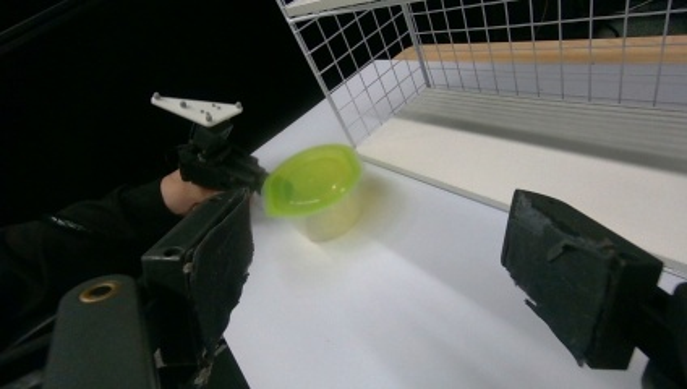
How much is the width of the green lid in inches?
4.2 inches

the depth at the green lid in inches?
15.1 inches

